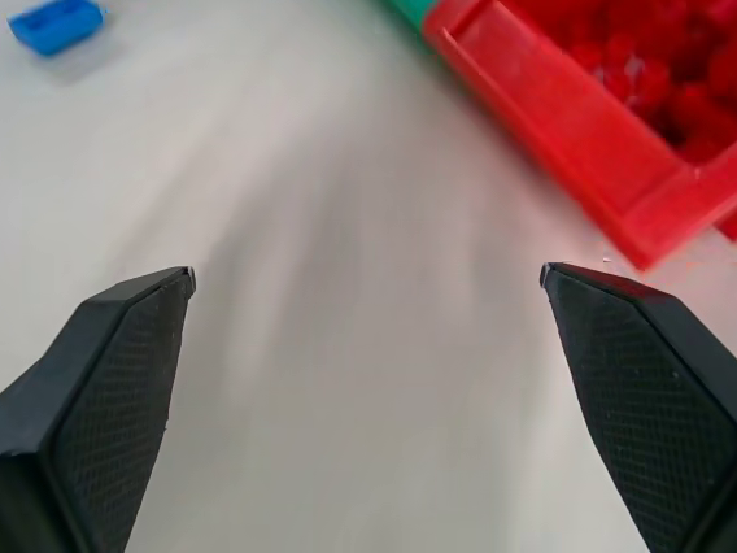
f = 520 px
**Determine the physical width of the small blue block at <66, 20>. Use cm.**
About 1.9 centimetres.

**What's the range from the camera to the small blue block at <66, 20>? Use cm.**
Roughly 21.0 centimetres.

